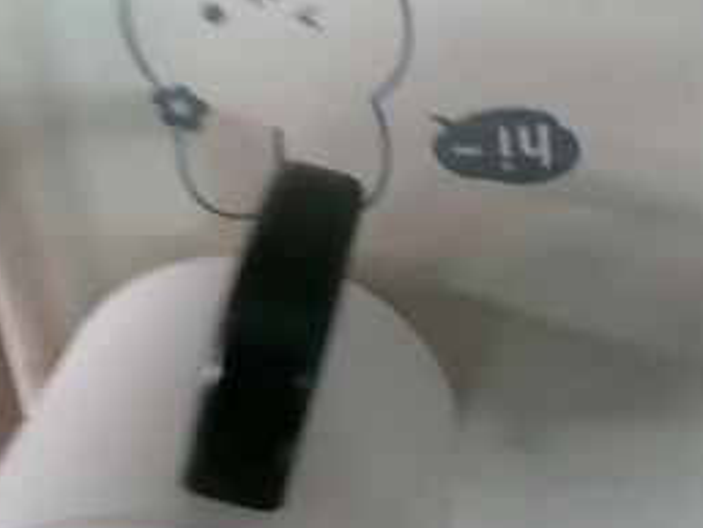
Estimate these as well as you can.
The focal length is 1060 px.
<question>Depth-wise, which is further back, pixel (307, 179) or pixel (660, 428)?</question>
<answer>Pixel (660, 428)</answer>
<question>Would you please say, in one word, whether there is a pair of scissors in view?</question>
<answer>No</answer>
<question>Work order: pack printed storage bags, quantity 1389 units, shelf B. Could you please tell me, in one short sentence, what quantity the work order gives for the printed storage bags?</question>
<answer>The work order gives a quantity of 1389 units.</answer>
<question>From where the camera stands, is the point @ (110, 436) or pixel (39, 305) closer?</question>
<answer>The point @ (110, 436)</answer>
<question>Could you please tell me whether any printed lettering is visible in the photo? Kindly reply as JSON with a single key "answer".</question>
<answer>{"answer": "yes"}</answer>
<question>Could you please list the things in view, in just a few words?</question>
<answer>Black elongated object, rounded white object, pale surface with a cartoon drawing and speech bubble</answer>
